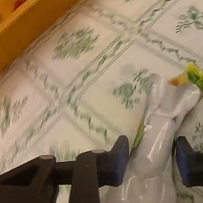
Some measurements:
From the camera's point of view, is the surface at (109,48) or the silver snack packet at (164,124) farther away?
the surface at (109,48)

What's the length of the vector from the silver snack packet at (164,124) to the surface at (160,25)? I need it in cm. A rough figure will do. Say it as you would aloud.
thirteen centimetres

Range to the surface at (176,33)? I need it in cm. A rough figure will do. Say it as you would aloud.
twenty-three centimetres

